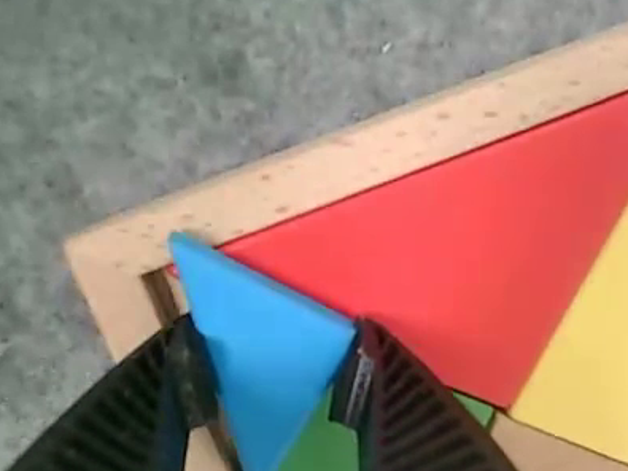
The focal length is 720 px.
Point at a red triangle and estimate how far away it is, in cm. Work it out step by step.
Position in the image: (468, 255)
Edge pixels: (457, 156), (534, 361)
Size in pixels = √((534 − 457)² + (361 − 156)²) = 219 px
True size ≈ 4.4 cm
Depth = focal length × true size ÷ size in pixels = 720 × 4.4 ÷ 219 = 14.5 cm
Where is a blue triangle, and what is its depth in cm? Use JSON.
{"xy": [277, 344], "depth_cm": 12.5}
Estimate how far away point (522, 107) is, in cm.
13.1
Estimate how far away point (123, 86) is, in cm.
13.3
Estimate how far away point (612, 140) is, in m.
0.134
